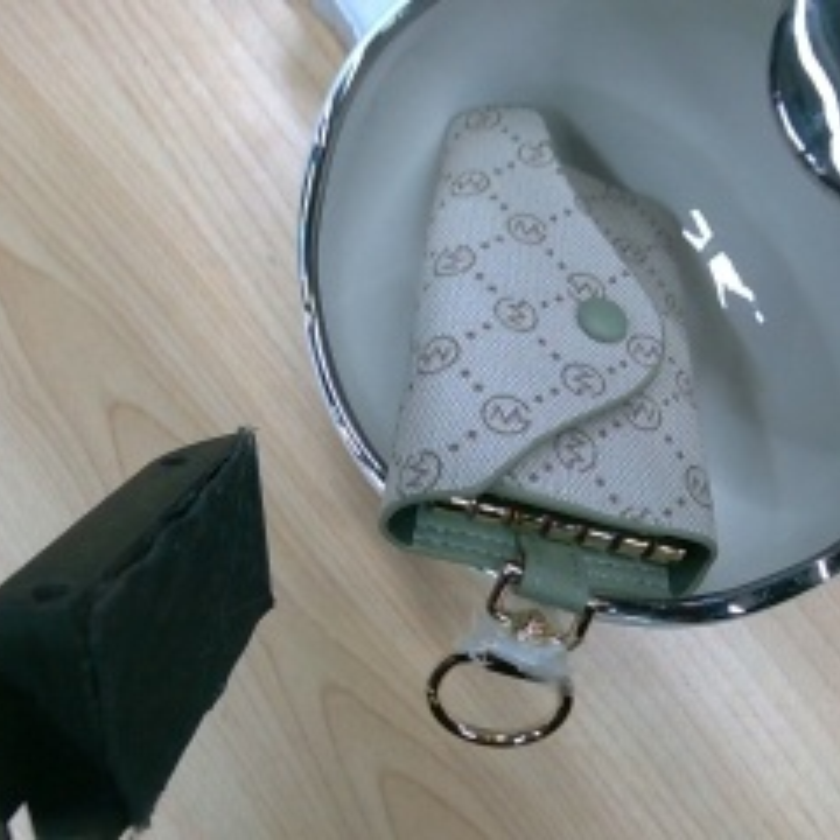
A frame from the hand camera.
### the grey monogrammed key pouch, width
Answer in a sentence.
The width across the grey monogrammed key pouch works out to 5.7 cm.

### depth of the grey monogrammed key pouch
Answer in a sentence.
The image puts the grey monogrammed key pouch at a depth of 13.2 cm.

